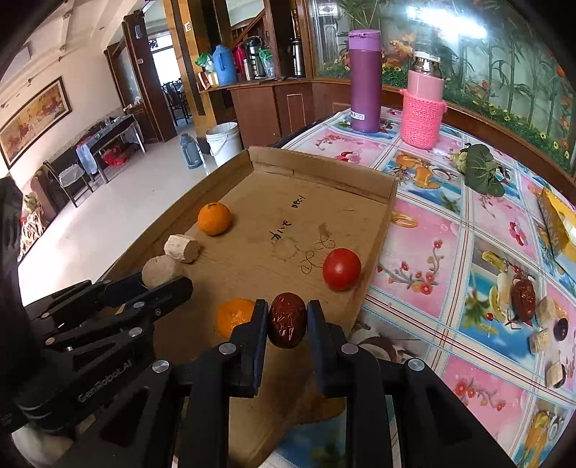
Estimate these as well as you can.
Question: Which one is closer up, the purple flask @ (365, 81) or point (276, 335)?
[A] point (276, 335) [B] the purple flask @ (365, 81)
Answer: [A] point (276, 335)

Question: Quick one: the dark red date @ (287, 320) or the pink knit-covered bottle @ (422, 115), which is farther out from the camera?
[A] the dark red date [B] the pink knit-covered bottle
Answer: [B] the pink knit-covered bottle

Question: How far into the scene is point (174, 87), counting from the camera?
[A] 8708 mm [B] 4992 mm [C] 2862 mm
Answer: [C] 2862 mm

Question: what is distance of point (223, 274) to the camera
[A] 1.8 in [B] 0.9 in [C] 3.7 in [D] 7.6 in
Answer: [D] 7.6 in

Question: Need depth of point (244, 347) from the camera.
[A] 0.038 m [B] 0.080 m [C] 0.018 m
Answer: [B] 0.080 m

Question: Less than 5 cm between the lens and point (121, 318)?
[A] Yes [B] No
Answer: [B] No

